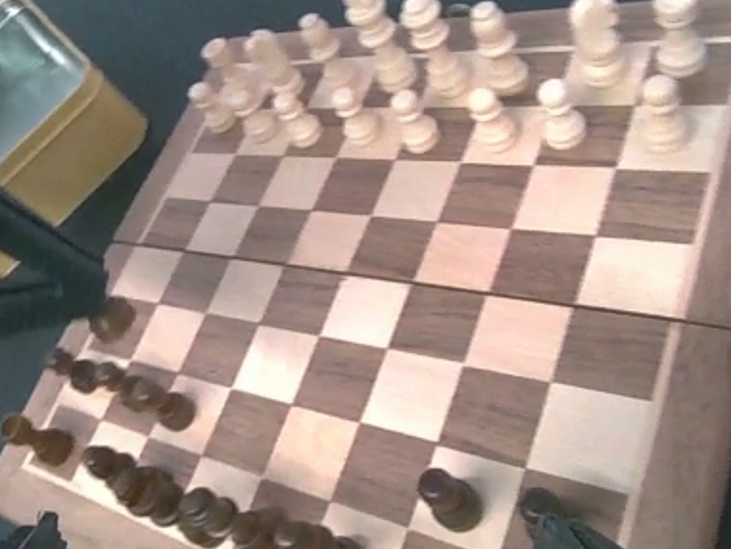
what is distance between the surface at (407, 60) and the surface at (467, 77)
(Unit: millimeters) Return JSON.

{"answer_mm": 30}

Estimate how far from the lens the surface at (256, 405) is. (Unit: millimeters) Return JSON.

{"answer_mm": 293}

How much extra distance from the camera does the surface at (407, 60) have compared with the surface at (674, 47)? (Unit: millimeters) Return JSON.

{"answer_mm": 56}

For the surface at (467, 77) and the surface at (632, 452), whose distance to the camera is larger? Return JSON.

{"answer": "surface at (467, 77)"}

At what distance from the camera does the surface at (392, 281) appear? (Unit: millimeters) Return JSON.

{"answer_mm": 298}

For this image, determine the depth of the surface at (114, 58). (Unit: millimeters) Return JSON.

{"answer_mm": 531}

